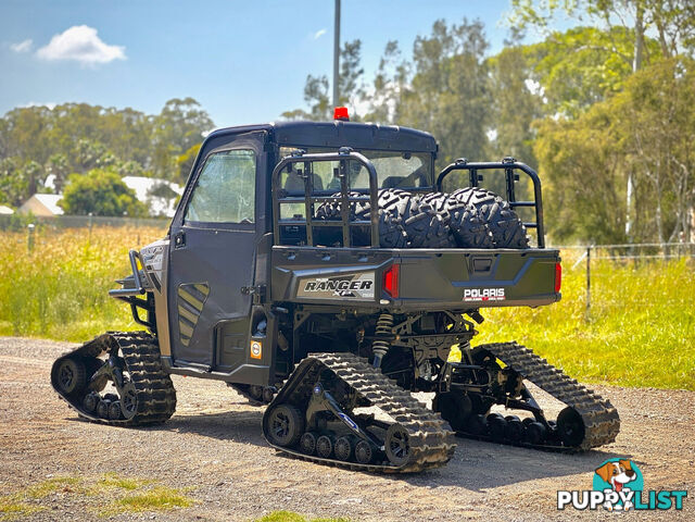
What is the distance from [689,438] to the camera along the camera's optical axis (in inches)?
370

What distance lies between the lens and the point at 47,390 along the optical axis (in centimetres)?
1183

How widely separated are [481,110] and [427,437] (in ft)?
209

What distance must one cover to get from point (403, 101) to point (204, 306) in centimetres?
6733

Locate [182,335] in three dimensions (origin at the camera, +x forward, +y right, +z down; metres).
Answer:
(9.59, -1.52, 0.69)

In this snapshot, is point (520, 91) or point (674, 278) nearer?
point (674, 278)

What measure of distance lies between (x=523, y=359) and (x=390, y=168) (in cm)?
219

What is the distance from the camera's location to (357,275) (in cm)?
782

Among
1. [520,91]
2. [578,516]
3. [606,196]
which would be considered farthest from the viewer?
[520,91]

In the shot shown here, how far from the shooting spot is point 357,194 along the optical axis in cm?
890

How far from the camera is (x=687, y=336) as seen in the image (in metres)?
14.5

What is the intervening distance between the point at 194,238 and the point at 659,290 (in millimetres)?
9850

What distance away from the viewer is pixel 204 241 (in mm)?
9336

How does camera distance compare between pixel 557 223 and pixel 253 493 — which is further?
pixel 557 223

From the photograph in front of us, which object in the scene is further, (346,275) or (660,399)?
(660,399)

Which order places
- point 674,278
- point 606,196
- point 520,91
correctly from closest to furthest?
point 674,278 → point 606,196 → point 520,91

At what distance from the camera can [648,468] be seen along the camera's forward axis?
797cm

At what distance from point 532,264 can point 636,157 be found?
1007 inches

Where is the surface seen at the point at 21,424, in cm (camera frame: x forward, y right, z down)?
(945, -297, 149)

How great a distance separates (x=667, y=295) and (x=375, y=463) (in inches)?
405

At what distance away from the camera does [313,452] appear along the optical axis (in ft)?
26.5

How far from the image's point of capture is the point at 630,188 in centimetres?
3516

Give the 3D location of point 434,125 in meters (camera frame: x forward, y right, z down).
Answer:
(68.44, 5.77, -8.92)
